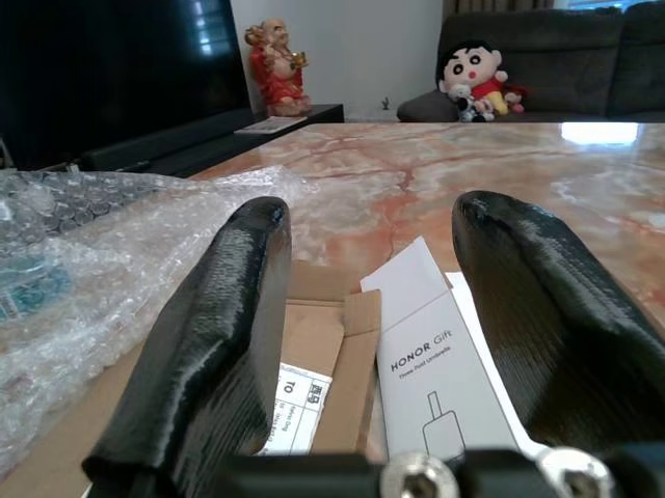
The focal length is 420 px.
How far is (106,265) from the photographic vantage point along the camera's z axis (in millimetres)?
298

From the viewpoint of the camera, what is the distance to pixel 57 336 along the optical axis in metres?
0.262

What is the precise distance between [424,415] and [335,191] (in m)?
0.374

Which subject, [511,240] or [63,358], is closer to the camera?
[511,240]

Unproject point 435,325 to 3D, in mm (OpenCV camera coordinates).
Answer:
(59, 45, 238)

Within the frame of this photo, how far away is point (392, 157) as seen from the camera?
0.652 metres

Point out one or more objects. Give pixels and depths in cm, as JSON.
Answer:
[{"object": "white box", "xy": [431, 367], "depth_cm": 21.8}]

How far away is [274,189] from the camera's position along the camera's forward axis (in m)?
0.300

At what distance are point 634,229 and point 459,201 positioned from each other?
1.200 ft

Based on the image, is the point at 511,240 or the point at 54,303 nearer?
the point at 511,240

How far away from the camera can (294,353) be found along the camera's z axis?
259 millimetres

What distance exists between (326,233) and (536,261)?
1.208 ft

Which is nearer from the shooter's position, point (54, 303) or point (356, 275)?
point (54, 303)

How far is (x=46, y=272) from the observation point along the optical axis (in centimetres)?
28.3

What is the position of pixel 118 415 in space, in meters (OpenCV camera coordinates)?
(-0.029, 0.023, 0.058)

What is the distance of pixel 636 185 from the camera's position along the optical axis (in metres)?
0.457

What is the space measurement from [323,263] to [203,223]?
0.122m

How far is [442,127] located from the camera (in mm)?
790
